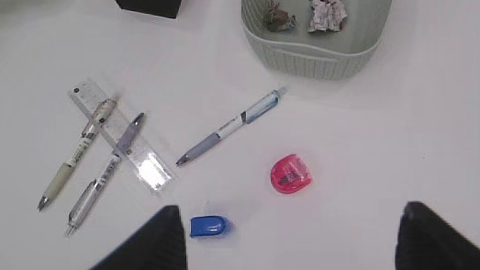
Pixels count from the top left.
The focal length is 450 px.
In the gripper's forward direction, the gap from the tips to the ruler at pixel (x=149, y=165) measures 33.8 cm.
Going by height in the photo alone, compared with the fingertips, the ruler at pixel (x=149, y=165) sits higher.
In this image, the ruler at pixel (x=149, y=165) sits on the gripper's left.
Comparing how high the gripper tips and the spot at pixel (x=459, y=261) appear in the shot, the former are higher.
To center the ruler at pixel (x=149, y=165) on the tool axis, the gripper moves 14.8 cm left and 17.7 cm down.
